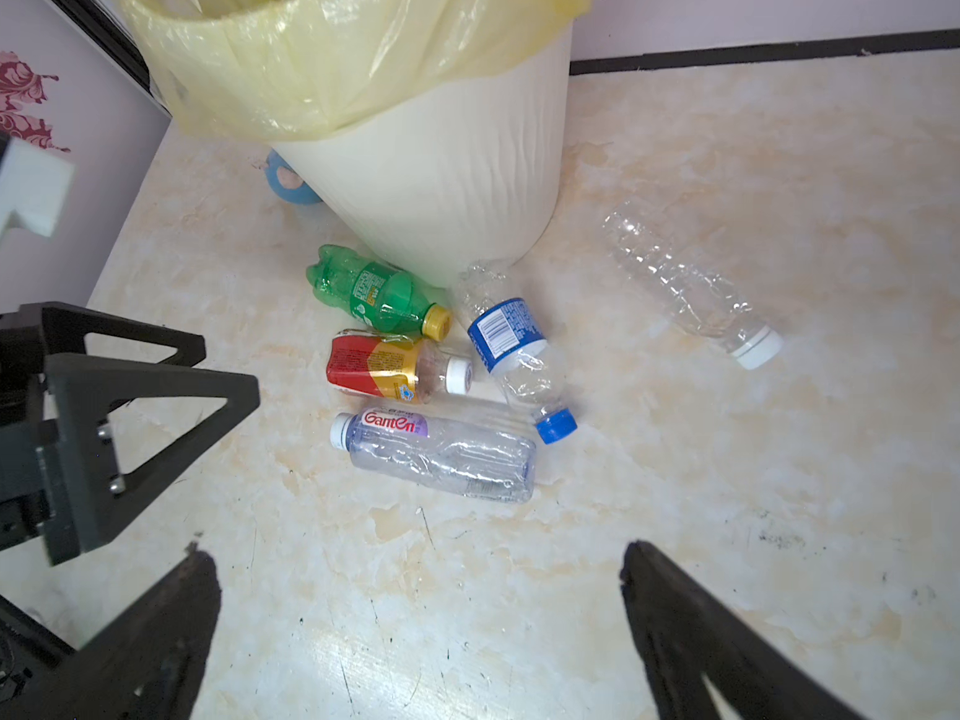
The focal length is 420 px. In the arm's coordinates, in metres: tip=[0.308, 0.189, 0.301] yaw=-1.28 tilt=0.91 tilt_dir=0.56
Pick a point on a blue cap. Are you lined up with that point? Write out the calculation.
Blue cap: pixel (558, 424)
Spot straight below the gripper: (528, 530)
Offset right in the picture ≈ 0.034 m
Offset up in the picture ≈ 0.073 m
Picture right, in the arm's axes = (cos(yaw), sin(yaw)) = (cos(-1.28), sin(-1.28)) = (0.287, -0.958)
Picture up, in the arm's axes = (-sin(yaw), cos(yaw)) = (0.958, 0.287)
Move = offset right * picture right + offset up * picture up = 0.034 * (0.287, -0.958) + 0.073 * (0.958, 0.287) = (0.080, -0.012) m
Target = tip + move = (0.308, 0.189) + (0.080, -0.012) = (0.388, 0.177) m
Length of the move = sqrt(0.080^2 + (-0.012)^2) = 0.081 m
Lined up (within 0.02 m)? 0.081 >= 0.02, so no
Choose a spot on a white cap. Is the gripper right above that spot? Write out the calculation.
White cap: pixel (760, 349)
Spot straight below the gripper: (528, 530)
Offset right in the picture ≈ 0.185 m
Offset up in the picture ≈ 0.115 m
Picture right, in the arm's axes = (cos(yaw), sin(yaw)) = (cos(-1.28), sin(-1.28)) = (0.287, -0.958)
Picture up, in the arm's axes = (-sin(yaw), cos(yaw)) = (0.958, 0.287)
Move = offset right * picture right + offset up * picture up = 0.185 * (0.287, -0.958) + 0.115 * (0.958, 0.287) = (0.163, -0.144) m
Target = tip + move = (0.308, 0.189) + (0.163, -0.144) = (0.471, 0.045) m
Length of the move = sqrt(0.163^2 + (-0.144)^2) = 0.217 m
Lined up (within 0.02 m)? 0.217 >= 0.02, so no
